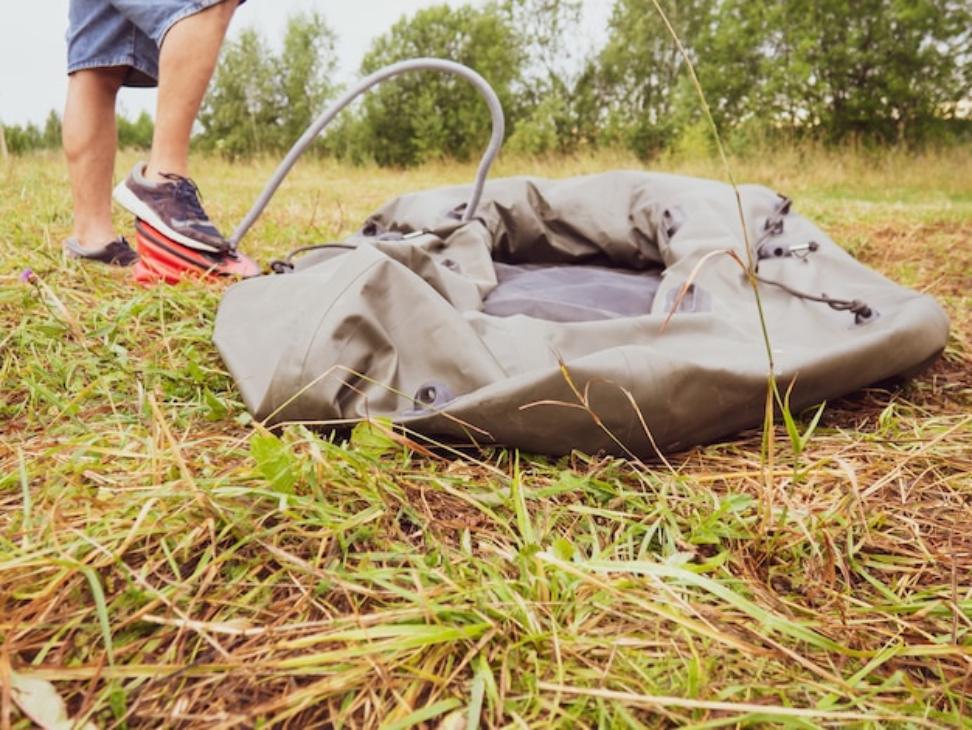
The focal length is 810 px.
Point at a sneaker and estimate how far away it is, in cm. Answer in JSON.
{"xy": [171, 210], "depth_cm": 184.7}
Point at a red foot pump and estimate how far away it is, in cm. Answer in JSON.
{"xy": [183, 260], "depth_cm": 185.9}
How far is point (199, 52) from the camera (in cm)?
178.2
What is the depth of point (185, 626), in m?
0.895
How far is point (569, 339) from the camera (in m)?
1.376
